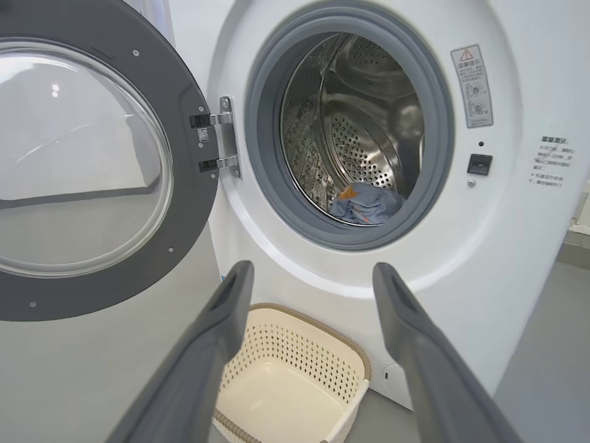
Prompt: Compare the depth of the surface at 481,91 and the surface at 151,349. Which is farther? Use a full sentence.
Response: Of the two, the surface at 481,91 and the surface at 151,349, the farther is the surface at 151,349.

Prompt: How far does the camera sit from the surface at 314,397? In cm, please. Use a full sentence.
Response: Relative to the camera, the surface at 314,397 sits at a depth of 55 cm.

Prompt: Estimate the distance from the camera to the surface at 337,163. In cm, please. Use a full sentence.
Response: The depth of the surface at 337,163 is 75 cm.

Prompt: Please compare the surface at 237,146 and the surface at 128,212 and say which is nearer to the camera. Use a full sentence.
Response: Between the surface at 237,146 and the surface at 128,212, the one that comes first in depth is the surface at 128,212.

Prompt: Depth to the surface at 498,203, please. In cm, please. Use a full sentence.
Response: In this image, the depth of the surface at 498,203 is roughly 31 cm.

